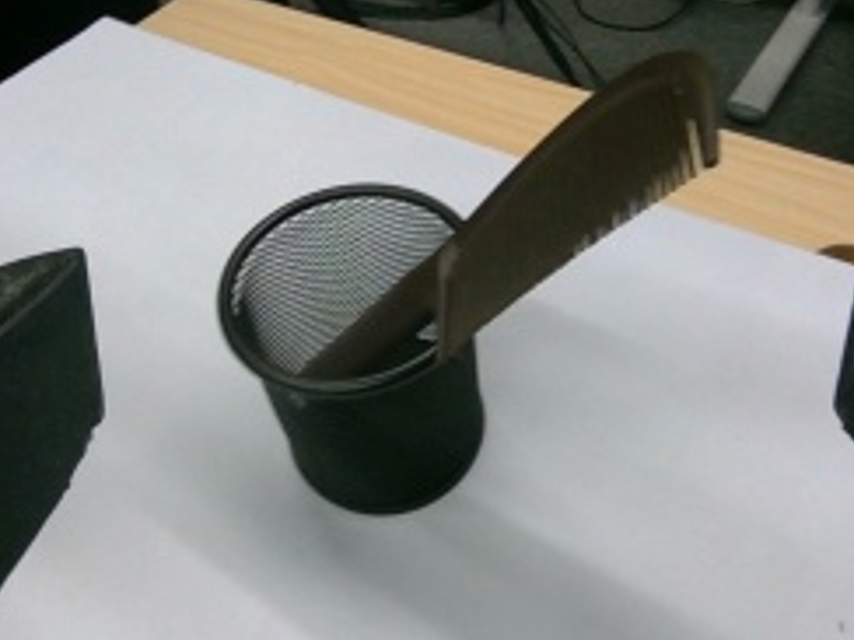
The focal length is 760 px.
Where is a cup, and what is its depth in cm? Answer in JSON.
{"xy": [386, 428], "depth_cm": 24.9}
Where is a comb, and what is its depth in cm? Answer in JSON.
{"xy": [631, 145], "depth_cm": 17.9}
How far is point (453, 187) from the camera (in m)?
0.421
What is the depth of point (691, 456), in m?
0.298
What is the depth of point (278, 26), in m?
0.600
